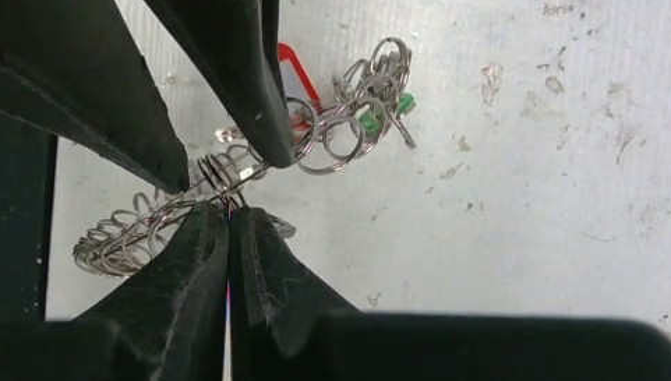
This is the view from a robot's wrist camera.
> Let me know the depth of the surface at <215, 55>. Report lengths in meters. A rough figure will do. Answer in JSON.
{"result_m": 0.11}
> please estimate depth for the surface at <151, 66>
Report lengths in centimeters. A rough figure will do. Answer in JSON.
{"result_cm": 31}
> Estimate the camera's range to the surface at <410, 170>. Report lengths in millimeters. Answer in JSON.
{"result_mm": 330}
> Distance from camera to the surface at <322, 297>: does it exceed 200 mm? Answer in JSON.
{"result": false}
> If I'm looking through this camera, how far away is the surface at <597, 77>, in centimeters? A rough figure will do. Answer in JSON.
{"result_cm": 33}
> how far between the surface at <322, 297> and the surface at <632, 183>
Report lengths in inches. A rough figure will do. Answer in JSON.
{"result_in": 12}
